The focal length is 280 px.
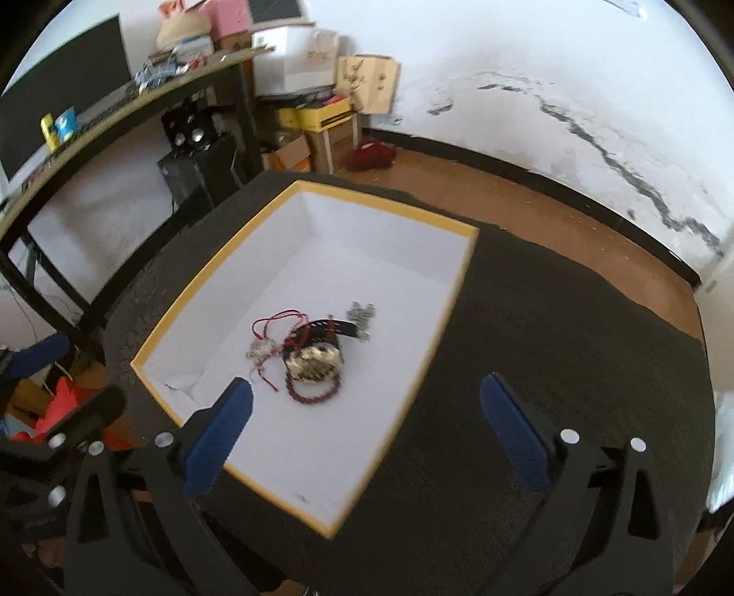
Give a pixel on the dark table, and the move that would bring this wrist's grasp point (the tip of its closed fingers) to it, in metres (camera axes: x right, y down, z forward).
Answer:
(574, 330), offset (0.289, 0.007, 0.189)

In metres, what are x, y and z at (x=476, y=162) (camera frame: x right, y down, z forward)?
(0.605, -0.770, 1.361)

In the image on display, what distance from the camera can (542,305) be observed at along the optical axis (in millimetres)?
345

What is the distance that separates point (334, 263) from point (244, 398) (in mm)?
310

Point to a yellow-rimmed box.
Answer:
(451, 292)

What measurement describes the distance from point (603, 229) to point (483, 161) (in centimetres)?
78.8

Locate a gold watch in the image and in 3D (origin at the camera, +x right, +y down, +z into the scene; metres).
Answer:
(314, 362), at (-0.054, 0.062, 0.272)

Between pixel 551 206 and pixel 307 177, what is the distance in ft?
4.247

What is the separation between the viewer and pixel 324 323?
1.053ft

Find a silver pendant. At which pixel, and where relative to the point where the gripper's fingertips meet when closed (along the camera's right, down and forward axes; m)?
[262, 349], offset (-0.130, 0.022, 0.190)

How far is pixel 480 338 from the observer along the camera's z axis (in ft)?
1.061

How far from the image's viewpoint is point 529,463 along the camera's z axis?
0.066 meters

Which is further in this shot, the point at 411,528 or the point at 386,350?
the point at 386,350

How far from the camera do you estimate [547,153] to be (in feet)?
3.579

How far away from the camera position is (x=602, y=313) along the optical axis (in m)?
0.330

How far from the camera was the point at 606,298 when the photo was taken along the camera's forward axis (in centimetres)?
34.6

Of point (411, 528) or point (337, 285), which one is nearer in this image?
point (411, 528)

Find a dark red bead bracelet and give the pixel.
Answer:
(314, 392)

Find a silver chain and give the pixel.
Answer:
(363, 314)

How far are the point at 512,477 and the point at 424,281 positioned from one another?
26.7cm

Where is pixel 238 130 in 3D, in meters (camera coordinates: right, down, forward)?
(-0.544, -0.709, 0.930)

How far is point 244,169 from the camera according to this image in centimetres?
100.1

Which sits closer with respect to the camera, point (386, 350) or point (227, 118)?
point (386, 350)
